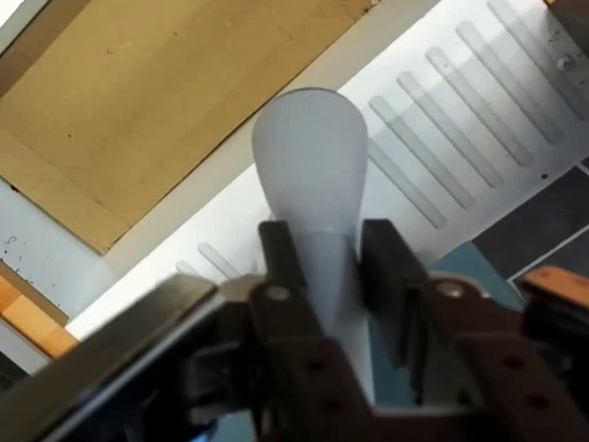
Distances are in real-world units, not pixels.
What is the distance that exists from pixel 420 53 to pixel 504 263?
117 millimetres

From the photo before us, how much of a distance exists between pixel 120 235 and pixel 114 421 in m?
0.410

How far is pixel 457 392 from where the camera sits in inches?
4.28

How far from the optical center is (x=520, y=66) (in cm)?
33.9

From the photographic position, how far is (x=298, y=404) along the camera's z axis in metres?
0.089

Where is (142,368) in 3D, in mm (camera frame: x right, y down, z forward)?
(-24, 23, 102)

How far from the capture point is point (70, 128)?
444 mm

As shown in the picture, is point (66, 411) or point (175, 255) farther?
point (175, 255)

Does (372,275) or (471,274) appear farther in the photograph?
(471,274)

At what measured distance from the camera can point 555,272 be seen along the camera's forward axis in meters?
0.140

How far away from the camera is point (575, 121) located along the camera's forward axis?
352 millimetres

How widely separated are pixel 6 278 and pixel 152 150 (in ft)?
0.439

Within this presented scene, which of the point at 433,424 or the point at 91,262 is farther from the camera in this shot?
the point at 91,262

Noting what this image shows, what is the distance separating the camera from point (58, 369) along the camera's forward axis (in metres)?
0.100

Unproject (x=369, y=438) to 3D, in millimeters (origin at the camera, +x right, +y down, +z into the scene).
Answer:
(9, 27, 82)

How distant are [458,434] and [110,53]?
386 millimetres

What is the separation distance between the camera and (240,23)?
0.421 metres

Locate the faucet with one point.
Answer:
[311,153]
